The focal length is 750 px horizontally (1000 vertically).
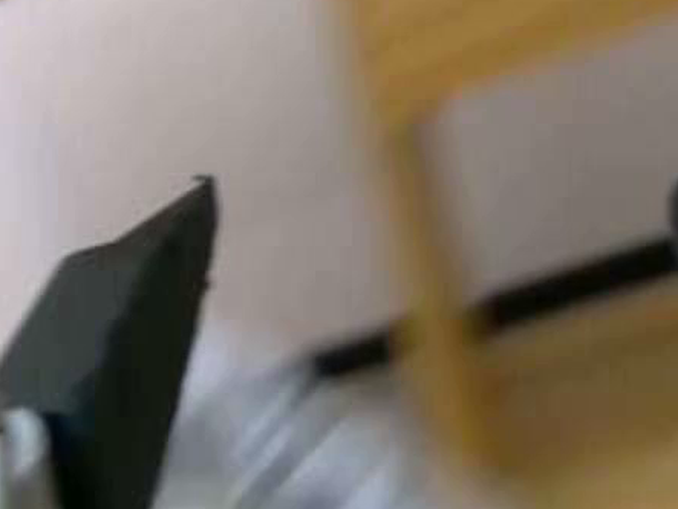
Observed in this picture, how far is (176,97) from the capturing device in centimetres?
101.6

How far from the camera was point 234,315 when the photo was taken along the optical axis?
109.5 cm

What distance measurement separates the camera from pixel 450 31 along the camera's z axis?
17.06 inches

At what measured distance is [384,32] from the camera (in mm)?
439

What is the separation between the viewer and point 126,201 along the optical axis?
1.062 meters

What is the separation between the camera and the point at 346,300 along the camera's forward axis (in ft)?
3.505

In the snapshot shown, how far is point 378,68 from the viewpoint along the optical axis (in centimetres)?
44.3

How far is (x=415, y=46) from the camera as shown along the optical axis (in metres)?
0.438
